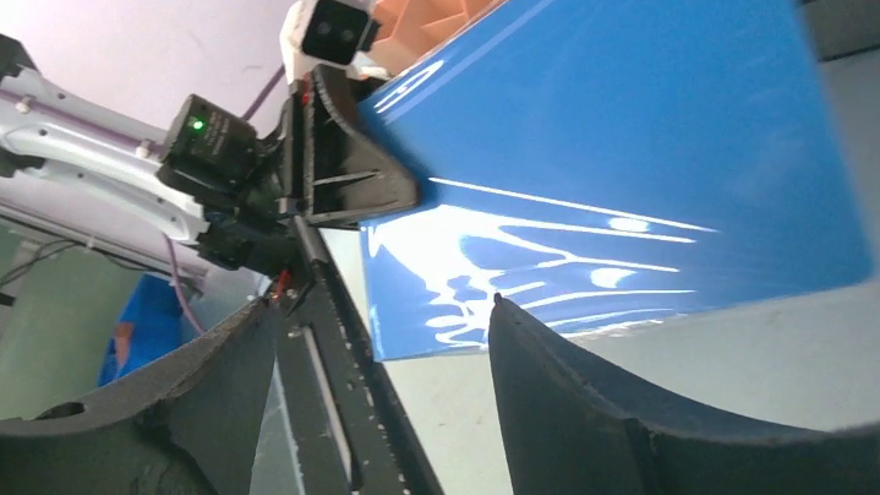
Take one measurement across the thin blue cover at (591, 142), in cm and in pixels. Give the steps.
Real size ≈ 16.5 cm
Endpoints: (417, 173), (823, 103)
Apparent size = √((823 - 417)² + (173 - 103)²) = 412 px
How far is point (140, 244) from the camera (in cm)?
94.8
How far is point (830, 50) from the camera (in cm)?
27.4
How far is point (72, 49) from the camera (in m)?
0.809
